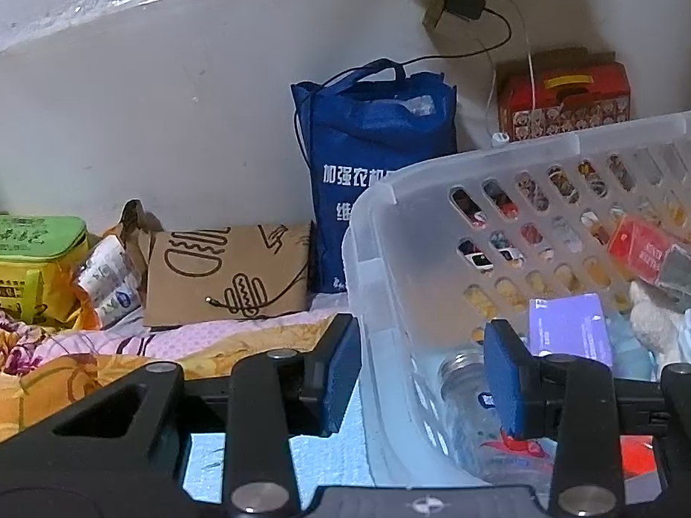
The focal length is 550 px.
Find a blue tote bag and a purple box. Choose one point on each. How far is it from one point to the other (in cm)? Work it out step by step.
Blue tote bag: pixel (369, 156), depth: about 85.3 cm
Purple box: pixel (571, 323), depth: about 25.7 cm
Difference across the image: about 20.3 cm
Depth difference = 85.3 - 25.7 = 59.6 cm
Total distance = sqrt(difference across the image^2 + depth difference^2) = sqrt(20.3^2 + 59.6^2) = 63.0 cm
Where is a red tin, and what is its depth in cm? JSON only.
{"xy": [562, 96], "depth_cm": 99.6}
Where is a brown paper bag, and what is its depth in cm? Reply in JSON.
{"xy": [229, 275], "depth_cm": 92.6}
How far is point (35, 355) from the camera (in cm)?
68.9
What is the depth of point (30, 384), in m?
0.59
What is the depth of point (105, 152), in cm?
87.9
